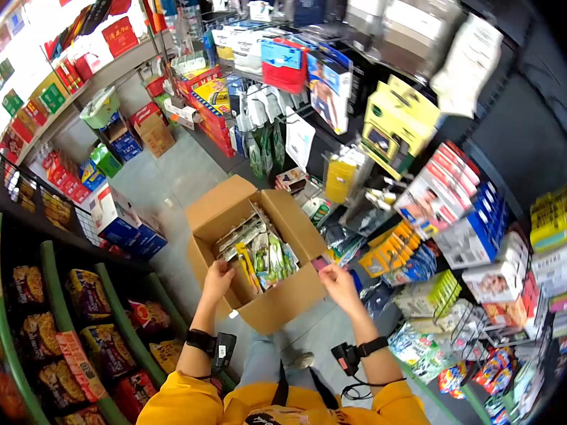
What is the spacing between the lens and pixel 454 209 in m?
0.374

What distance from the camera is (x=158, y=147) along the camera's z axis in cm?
154.1

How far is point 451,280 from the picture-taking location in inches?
23.32

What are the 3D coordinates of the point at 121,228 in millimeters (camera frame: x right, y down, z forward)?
(-836, 84, 903)

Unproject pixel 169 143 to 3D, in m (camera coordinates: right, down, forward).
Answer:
(-0.993, -0.608, 1.657)

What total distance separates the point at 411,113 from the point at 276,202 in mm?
620

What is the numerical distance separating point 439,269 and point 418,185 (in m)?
0.503

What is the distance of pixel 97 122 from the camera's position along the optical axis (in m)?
1.148

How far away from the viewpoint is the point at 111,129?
132.0 cm

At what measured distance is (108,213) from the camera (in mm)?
841

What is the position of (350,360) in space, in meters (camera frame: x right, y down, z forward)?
(0.127, 0.271, 0.320)

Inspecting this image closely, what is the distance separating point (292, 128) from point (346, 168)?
0.727 ft

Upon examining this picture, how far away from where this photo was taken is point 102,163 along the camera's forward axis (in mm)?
1384

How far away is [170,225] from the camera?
1503mm

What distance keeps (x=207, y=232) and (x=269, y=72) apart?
0.627m

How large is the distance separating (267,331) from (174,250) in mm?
917

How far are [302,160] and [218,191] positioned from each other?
389mm

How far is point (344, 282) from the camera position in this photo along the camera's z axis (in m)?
0.405
